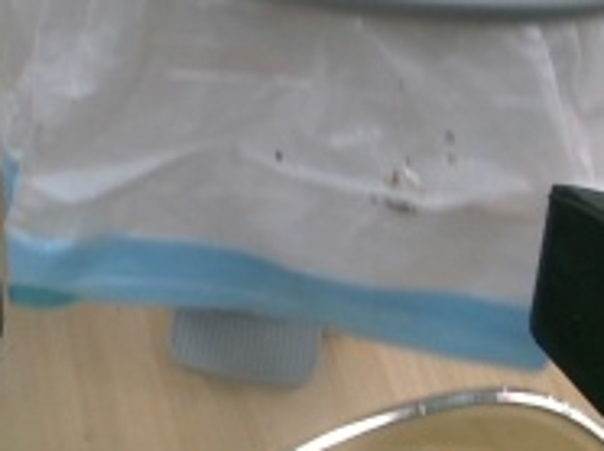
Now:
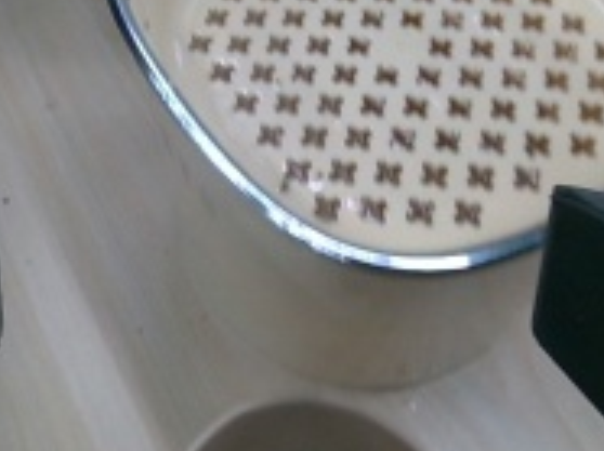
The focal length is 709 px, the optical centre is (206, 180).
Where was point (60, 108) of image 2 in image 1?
[96, 439]
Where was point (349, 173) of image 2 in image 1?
out of view
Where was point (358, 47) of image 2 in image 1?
out of view
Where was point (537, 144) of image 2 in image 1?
out of view
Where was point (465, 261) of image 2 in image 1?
out of view
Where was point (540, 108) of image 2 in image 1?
out of view
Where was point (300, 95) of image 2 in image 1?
out of view
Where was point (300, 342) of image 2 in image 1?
out of view
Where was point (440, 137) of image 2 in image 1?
out of view
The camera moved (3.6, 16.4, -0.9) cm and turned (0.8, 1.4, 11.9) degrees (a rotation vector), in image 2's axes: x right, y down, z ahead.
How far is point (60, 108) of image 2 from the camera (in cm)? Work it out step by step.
In image 1: (96, 439)
Lens distortion: small
Corrected for the turn = (96, 439) rotated by (-0.8, -1.4, -11.9) degrees = (135, 470)
Parallax in y = 470 - 108 = 362 px
Pixels from centre = 470 - 180 = 290 px
Depth = (focal length * move down - pixels from centre * move ahead) / parallax = (709 * 16.4 - 290 * (-0.9)) / 362 = (11627.6 - (-261)) / 362 = 11888.6 / 362 = 32.8 cm
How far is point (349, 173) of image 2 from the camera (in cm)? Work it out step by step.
In image 1: out of view, so can't triangulate
Depth by eye: about 17.8 cm
